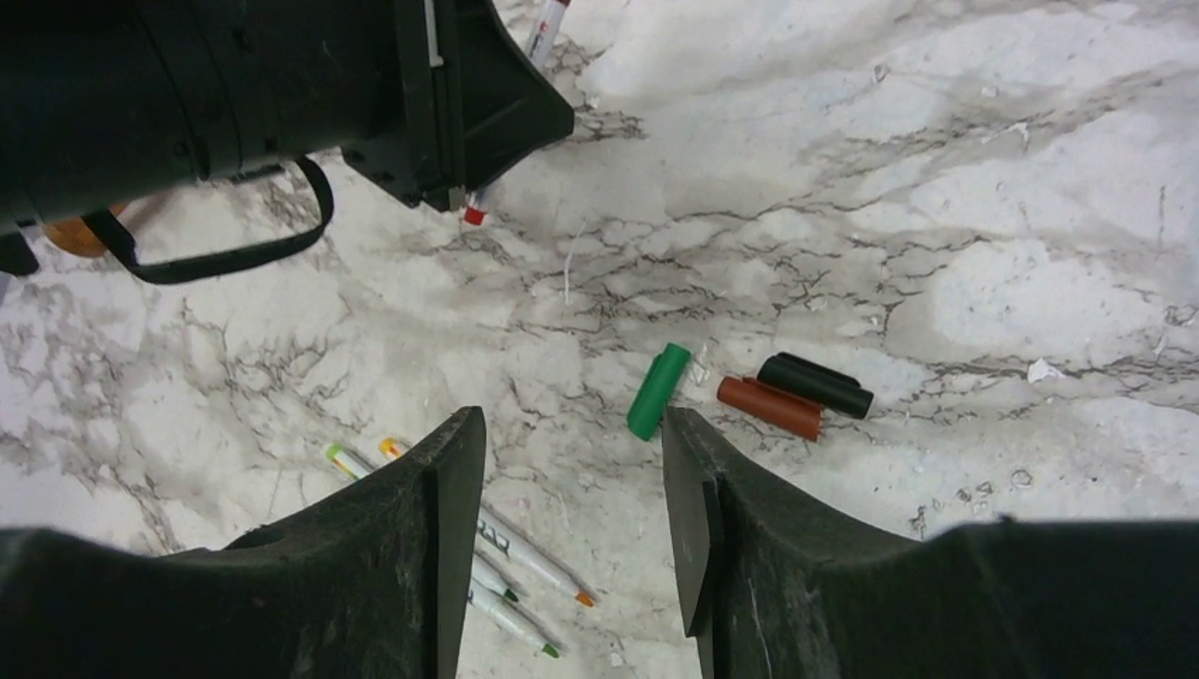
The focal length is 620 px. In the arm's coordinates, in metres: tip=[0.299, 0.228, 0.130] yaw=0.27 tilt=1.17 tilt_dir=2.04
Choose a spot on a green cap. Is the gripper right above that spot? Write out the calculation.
Green cap: at (668, 367)
Going straight down, the gripper lands at: (703, 451)
Offset right in the image ≈ -0.010 m
Offset up in the image ≈ 0.034 m
Image right, in the arm's axes = (cos(yaw), sin(yaw)) = (cos(0.27), sin(0.27)) = (0.964, 0.267)
Image up, in the arm's axes = (-sin(yaw), cos(yaw)) = (-0.267, 0.964)
Move = offset right · image right + offset up · image up = -0.010 · (0.964, 0.267) + 0.034 · (-0.267, 0.964) = (-0.019, 0.030) m
Target = tip + move = (0.299, 0.228) + (-0.019, 0.030) = (0.280, 0.258) m
Length of the move = √((-0.019)² + 0.030²) = 0.036 m
Lined up (within 0.02 m)? 0.036 ≥ 0.02, so no
